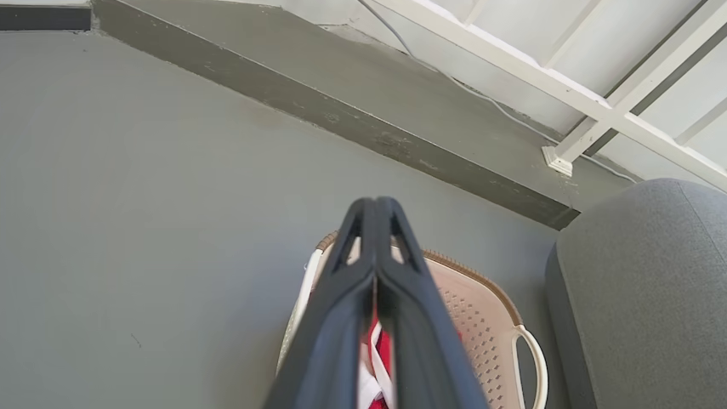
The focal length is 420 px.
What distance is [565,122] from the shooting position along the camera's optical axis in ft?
3.741

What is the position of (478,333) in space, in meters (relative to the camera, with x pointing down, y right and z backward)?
(0.174, 0.155, -0.565)

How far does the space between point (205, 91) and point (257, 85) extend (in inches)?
3.66

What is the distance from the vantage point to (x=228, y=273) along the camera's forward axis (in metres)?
0.550

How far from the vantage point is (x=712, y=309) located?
1.565 feet

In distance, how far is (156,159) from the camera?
0.606 m

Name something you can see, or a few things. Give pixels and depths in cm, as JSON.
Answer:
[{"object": "basket", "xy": [489, 320], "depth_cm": 55.7}]

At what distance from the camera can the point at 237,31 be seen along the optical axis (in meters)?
0.766

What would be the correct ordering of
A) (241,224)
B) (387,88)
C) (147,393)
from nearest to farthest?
(147,393) → (241,224) → (387,88)

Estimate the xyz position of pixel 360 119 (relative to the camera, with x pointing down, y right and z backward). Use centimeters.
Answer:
(-16.6, -0.7, -79.7)

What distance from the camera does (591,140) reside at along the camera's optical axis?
95.6 cm

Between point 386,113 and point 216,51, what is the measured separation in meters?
0.335

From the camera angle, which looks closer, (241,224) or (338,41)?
(241,224)

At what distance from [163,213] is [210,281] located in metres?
0.117

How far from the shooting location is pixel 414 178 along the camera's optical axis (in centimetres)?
85.1

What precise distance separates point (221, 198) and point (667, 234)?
0.632 meters

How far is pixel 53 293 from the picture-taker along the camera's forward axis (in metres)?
0.444
